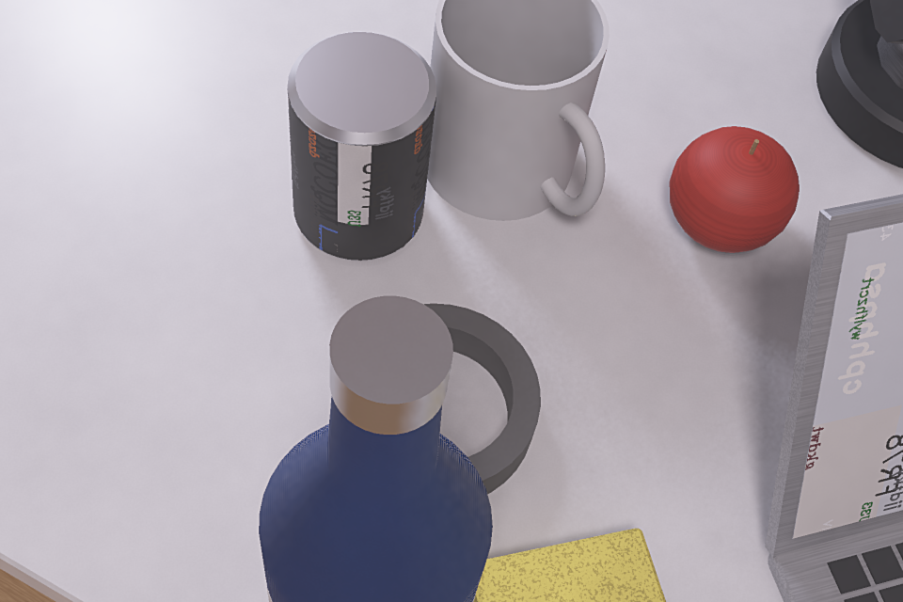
| the bottle located at column 378, row 475 z-depth (cm) | 31.2 |
| direct distance the mug located at column 512, row 126–the bottle located at column 378, row 475 (cm) | 32.9 |
| the mug located at column 512, row 126 depth estimate (cm) | 60.6 |
| Distance (the point at column 339, row 161, the can located at column 360, row 143) (cm) | 1.9 |
| the can located at column 360, row 143 depth (from camera) (cm) | 56.3 |
| the point at column 339, row 161 camera range (cm) | 57.6 |
| est. distance the point at column 374, row 561 to the point at column 85, row 202 (cm) | 39.0 |
